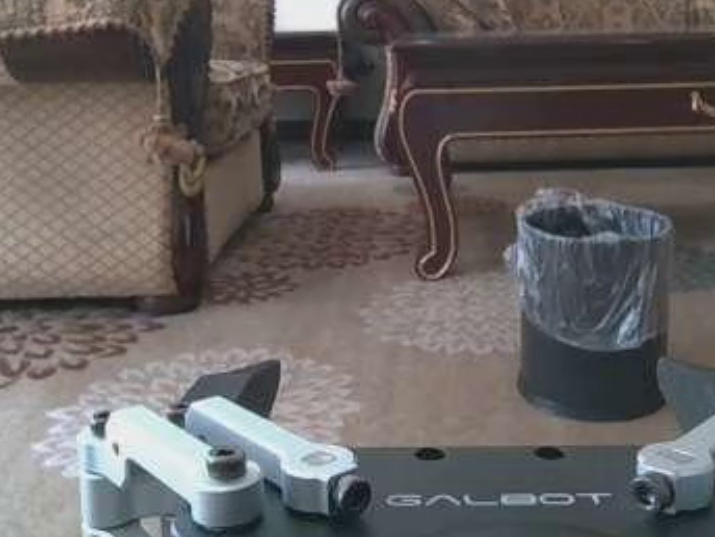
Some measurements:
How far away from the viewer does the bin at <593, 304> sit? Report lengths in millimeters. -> Estimated at 1082 mm.
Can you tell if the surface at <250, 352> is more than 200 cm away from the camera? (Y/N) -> N
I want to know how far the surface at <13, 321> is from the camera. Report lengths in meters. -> The camera is 1.630 m from the surface at <13, 321>.
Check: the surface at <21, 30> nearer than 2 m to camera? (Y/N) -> Y
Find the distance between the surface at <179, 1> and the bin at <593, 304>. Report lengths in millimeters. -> Best guess: 845 mm.
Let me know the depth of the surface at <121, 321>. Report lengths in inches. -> It's roughly 63.2 in from the lens.
